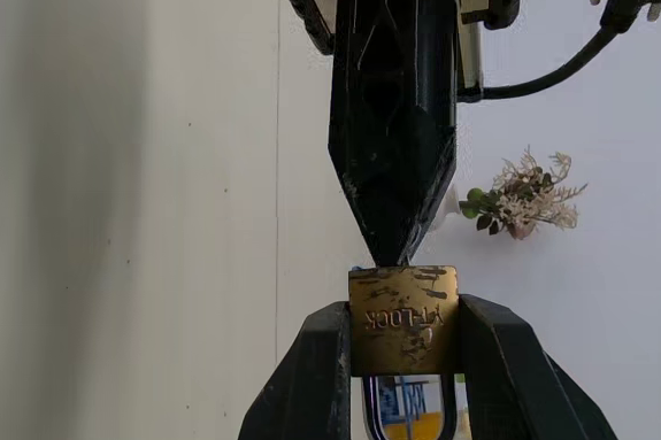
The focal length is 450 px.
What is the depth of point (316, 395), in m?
0.067
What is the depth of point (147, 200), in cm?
22.2
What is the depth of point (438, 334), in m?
0.095
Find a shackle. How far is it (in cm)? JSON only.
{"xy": [408, 424], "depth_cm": 52.5}
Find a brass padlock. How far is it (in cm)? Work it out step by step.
Position in the image: (404, 318)
Edge pixels: (402, 266), (405, 374)
Span in pixels = √((405 − 402)² + (374 − 266)²) = 108 px
True span ≈ 2.3 cm
Distance = focal length × true span ÷ span in pixels = 450 × 2.3 ÷ 108 = 9.6 cm
